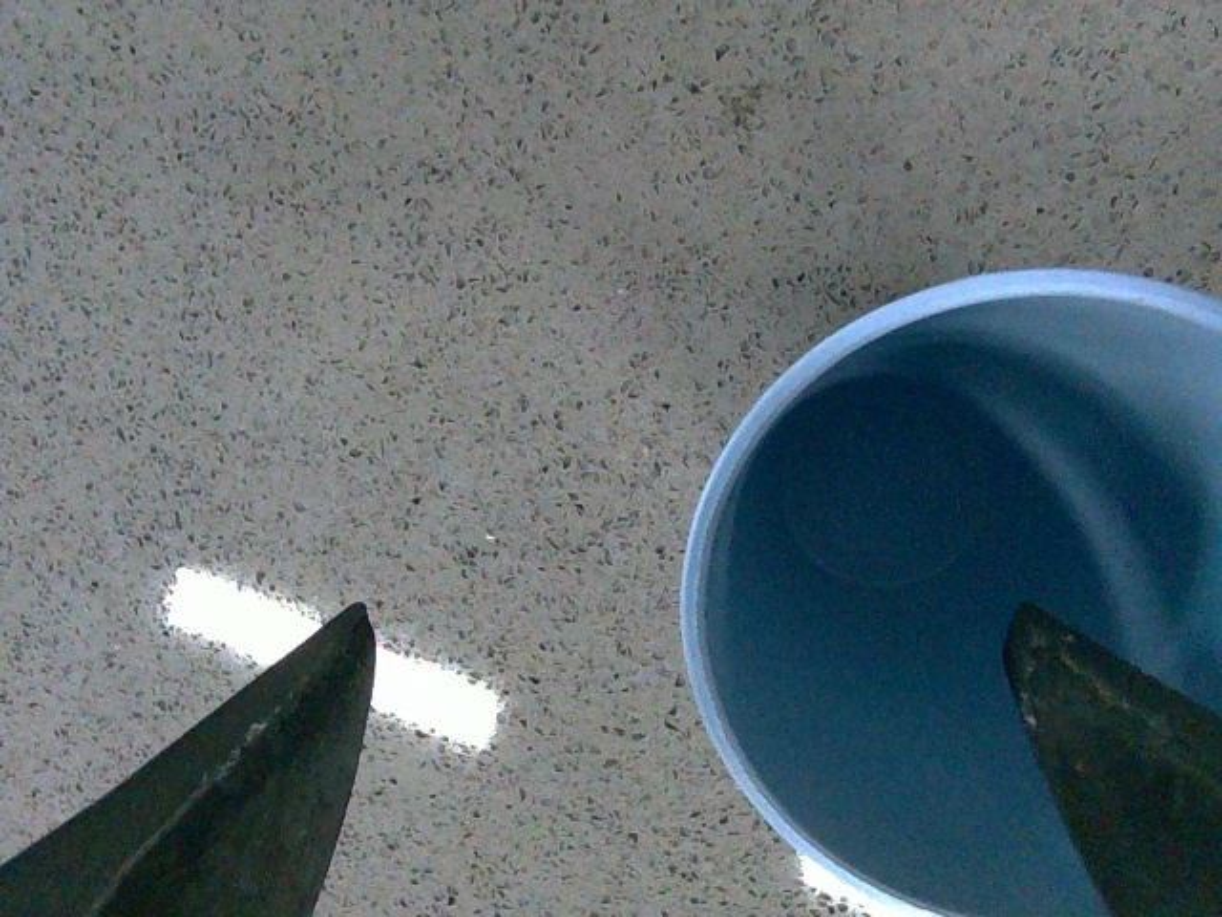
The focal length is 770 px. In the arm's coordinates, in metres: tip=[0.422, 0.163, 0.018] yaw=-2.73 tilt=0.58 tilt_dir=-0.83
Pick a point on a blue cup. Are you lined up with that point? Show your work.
Blue cup: at (999, 444)
Spot straight below the gripper: (677, 630)
Error right in the image ≈ 0.065 m
Error up in the image ≈ 0.032 m
Image right, in the arm's axes = (cos(yaw), sin(yaw)) = (cos(-2.73), sin(-2.73)) = (-0.916, -0.400)
Image up, in the arm's axes = (-sin(yaw), cos(yaw)) = (0.400, -0.916)
Move = error right * image right + error up * image up = 0.065 * (-0.916, -0.400) + 0.032 * (0.400, -0.916) = (-0.047, -0.055) m
Goal = tip + move = (0.422, 0.163) + (-0.047, -0.055) = (0.375, 0.108) m
Length of the move = sqrt((-0.047)^2 + (-0.055)^2) = 0.072 m
Lined up (within 0.02 m)? 0.072 >= 0.02, so no
